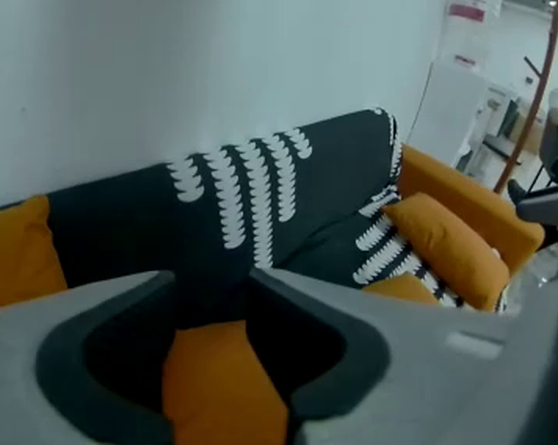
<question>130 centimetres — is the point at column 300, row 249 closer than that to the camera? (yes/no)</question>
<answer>Yes</answer>
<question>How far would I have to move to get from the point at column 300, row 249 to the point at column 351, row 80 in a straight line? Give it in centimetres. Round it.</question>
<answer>45 centimetres</answer>
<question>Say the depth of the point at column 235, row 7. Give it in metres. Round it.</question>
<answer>0.25 metres</answer>
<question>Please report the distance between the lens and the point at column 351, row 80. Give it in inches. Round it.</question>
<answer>22 inches</answer>
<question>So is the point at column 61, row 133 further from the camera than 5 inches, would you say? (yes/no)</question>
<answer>Yes</answer>
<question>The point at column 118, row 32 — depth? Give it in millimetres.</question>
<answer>174 millimetres</answer>
